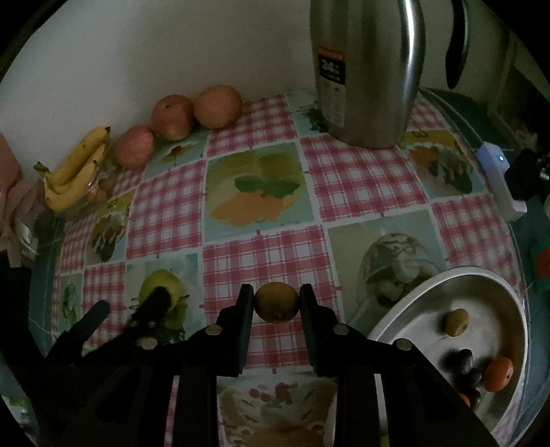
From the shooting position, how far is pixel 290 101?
282 mm

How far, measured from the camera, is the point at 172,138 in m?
0.280

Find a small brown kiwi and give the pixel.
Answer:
(275, 302)

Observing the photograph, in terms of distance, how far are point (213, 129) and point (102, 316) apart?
0.970 feet

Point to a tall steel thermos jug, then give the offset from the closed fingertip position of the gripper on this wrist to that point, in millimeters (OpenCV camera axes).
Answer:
[364, 72], offset (83, -189, 9)

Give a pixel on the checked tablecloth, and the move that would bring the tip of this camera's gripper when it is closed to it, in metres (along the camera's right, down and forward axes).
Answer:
(275, 254), offset (0.000, -0.019, 0.064)

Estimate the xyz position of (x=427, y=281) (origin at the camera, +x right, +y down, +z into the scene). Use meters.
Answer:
(0.116, 0.034, 0.127)

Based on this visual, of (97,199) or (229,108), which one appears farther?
(97,199)

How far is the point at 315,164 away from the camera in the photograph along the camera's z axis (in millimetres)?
223

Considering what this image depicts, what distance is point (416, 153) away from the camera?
20.6cm

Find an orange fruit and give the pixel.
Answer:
[498, 372]

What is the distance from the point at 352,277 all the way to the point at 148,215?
25.2 centimetres

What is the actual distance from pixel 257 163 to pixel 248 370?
21.9 centimetres

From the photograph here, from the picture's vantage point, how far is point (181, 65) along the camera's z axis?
22.3cm

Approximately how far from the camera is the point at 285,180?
0.725ft

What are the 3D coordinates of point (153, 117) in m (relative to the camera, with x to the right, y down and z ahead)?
(-0.190, -0.188, 0.255)

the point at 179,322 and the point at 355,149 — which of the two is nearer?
the point at 179,322

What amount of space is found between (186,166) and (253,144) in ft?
0.322

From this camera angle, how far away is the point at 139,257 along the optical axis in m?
0.223

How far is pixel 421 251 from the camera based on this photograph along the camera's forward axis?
0.543ft

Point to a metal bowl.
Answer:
(429, 299)

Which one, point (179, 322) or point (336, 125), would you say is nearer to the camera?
point (179, 322)
